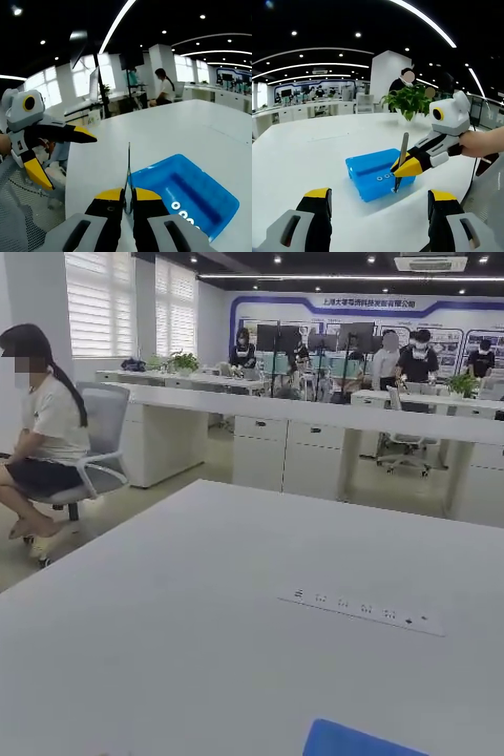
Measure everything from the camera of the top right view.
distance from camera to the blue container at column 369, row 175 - 289 mm
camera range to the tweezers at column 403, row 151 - 181 mm
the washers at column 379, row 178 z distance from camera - 281 mm
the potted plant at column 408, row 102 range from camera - 730 mm
